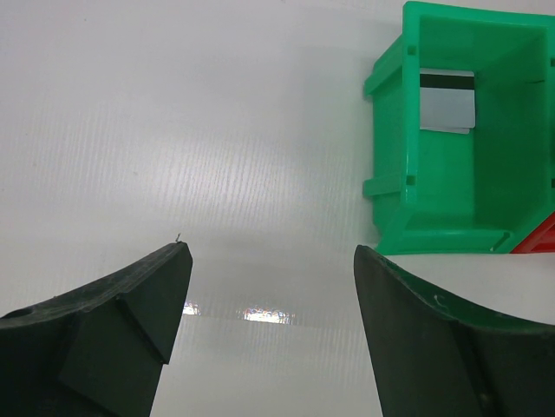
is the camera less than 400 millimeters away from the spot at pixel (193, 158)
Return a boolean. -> true
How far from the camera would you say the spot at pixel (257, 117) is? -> roughly 293 millimeters
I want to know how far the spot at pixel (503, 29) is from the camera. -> roughly 245 millimeters
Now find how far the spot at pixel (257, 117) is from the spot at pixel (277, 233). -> roughly 101 millimeters
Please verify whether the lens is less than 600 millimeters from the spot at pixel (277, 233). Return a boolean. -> true
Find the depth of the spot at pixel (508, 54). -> roughly 275 millimeters
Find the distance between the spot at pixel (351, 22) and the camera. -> roughly 307 millimeters
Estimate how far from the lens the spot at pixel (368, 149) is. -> roughly 305 millimeters
